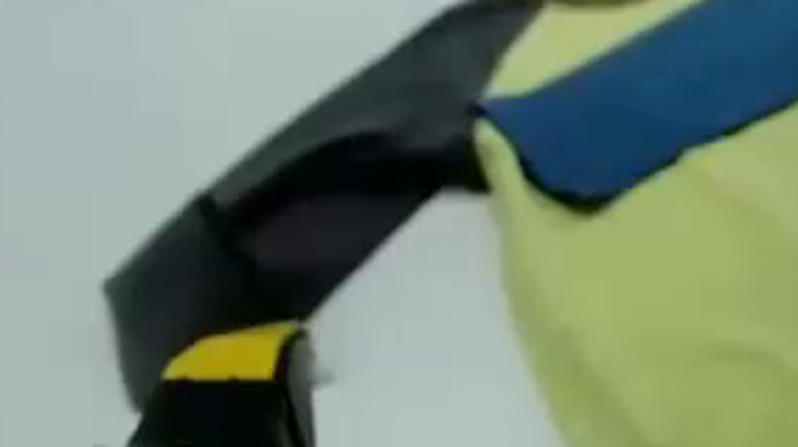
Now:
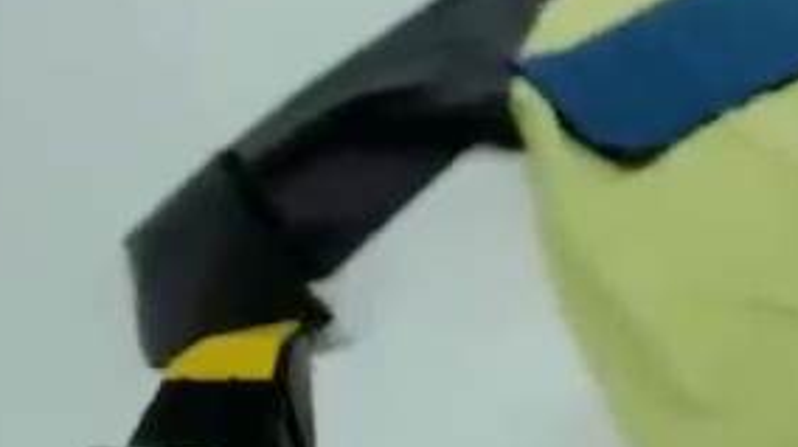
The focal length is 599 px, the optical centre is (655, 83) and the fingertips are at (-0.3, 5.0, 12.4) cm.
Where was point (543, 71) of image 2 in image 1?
[507, 114]
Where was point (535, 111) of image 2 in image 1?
[499, 154]
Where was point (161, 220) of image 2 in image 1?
[140, 265]
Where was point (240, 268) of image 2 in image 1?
[218, 310]
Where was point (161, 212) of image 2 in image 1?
[140, 257]
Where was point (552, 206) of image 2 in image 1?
[514, 250]
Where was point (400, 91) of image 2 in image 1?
[369, 135]
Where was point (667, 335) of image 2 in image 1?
[626, 380]
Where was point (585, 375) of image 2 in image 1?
[547, 420]
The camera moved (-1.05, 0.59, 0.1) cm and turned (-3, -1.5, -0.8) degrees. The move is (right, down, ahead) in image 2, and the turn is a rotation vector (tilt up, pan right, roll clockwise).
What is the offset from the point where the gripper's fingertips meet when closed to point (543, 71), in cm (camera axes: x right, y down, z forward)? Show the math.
Same point in image 1: (507, 114)
Lens distortion: too large to triangulate
Depth by eye ≈ 31.2 cm
Right of the camera = (x - centre x) * depth / focal length = (543 - 655) * 31.2 / 599 = -5.8 cm
Down from the camera = (y - centre y) * depth / focal length = (71 - 83) * 31.2 / 599 = -0.6 cm
From the fingertips = (right, down, depth) - fingertips = (-5.8, -0.6, 31.2) - (-0.3, 5.0, 12.4) = (-5.5, -5.6, 18.8) cm
Is that point where the fingertips would close? no
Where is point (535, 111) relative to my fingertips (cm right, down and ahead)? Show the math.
Same point in image 1: (499, 154)
Lens distortion: too large to triangulate
Depth by eye ≈ 28.7 cm
Right of the camera ≈ -5.9 cm
Down from the camera ≈ 1.3 cm
From the fingertips = (right, down, depth) - fingertips = (-5.9, 1.3, 28.7) - (-0.3, 5.0, 12.4) = (-5.6, -3.7, 16.3) cm
Is that point where the fingertips would close? no
